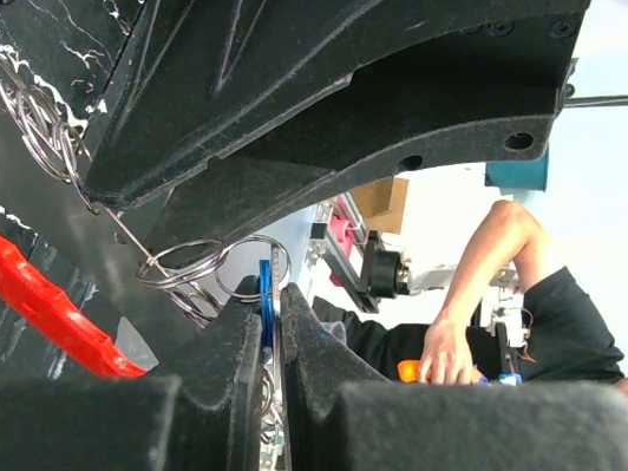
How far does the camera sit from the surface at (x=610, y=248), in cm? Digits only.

254.8

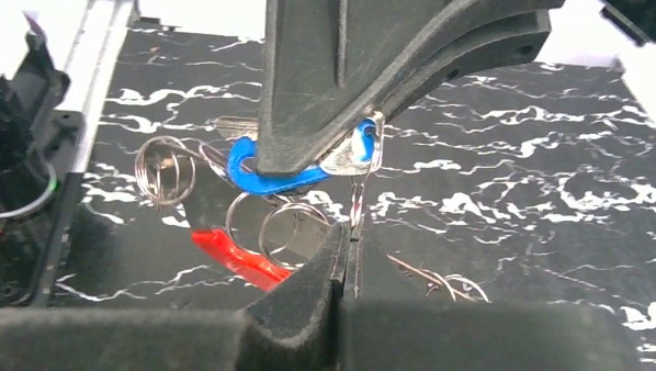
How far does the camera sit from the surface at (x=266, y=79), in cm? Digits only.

14.7

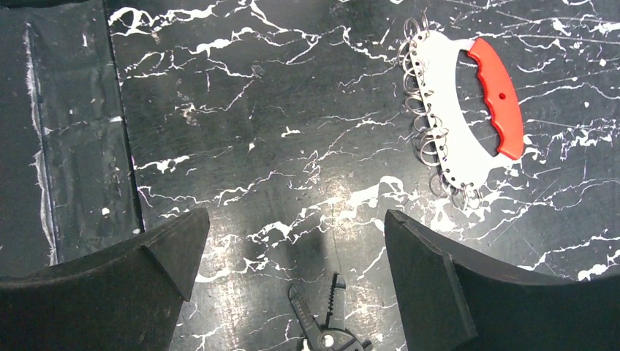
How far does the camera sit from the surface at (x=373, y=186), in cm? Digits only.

27.0

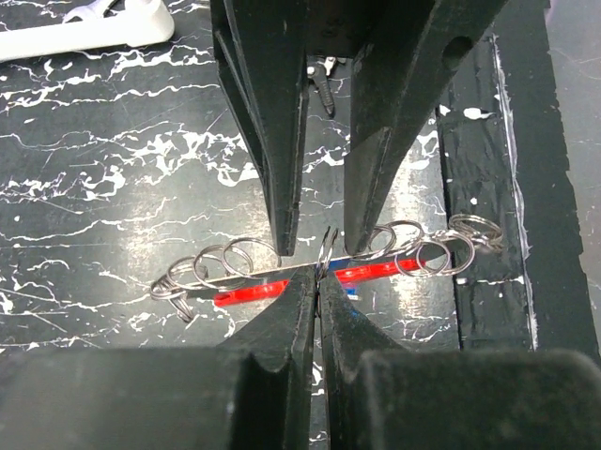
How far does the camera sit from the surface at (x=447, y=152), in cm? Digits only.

39.0

